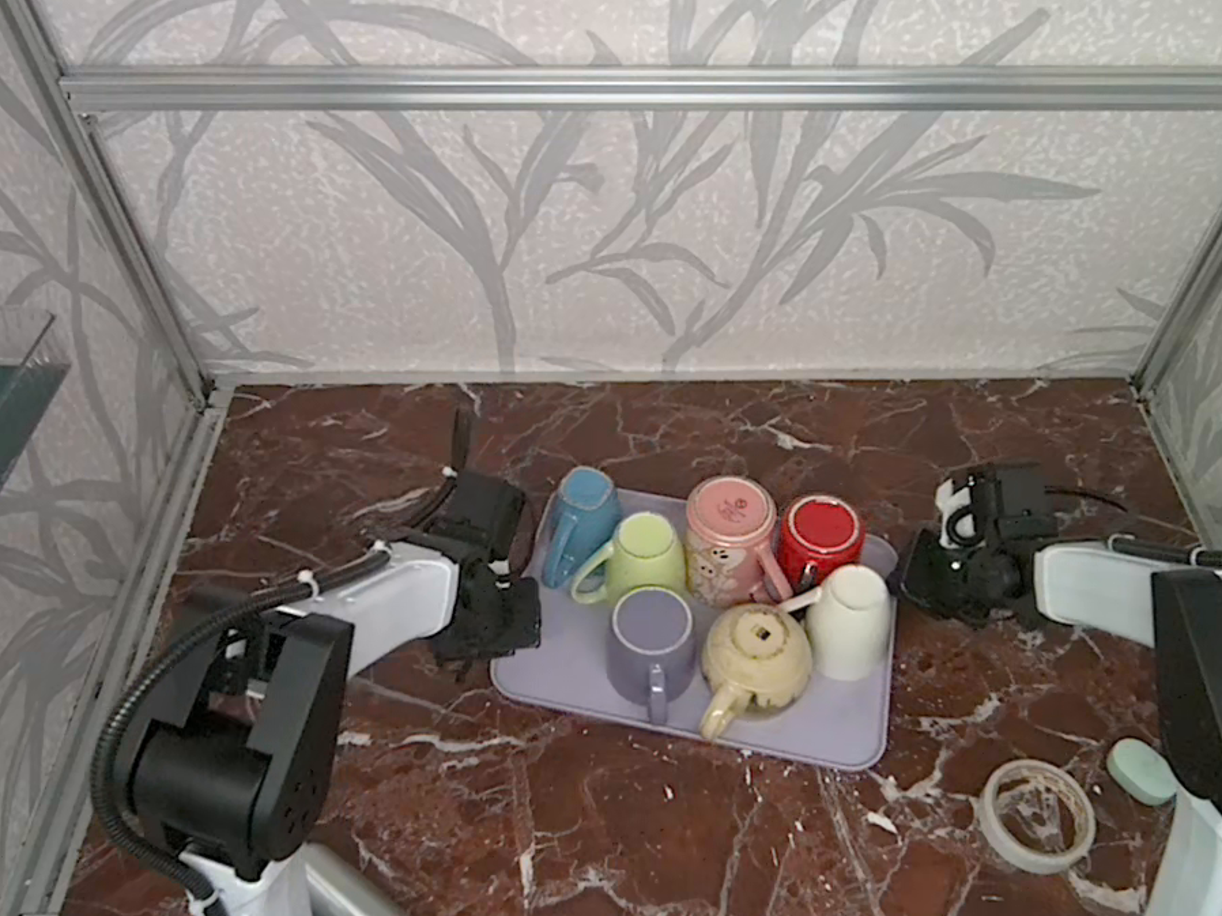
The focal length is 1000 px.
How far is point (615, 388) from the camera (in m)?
1.247
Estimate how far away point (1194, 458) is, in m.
1.210
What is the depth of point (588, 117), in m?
1.016
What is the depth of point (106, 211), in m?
1.046
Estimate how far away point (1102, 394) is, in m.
1.235
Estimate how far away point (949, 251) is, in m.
1.154
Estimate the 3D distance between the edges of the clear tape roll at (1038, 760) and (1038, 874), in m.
0.102
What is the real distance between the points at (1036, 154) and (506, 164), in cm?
55.9
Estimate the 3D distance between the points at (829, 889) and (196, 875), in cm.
53.0
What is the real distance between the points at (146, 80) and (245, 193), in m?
0.151
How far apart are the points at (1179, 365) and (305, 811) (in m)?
1.143
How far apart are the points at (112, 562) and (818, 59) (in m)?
0.911
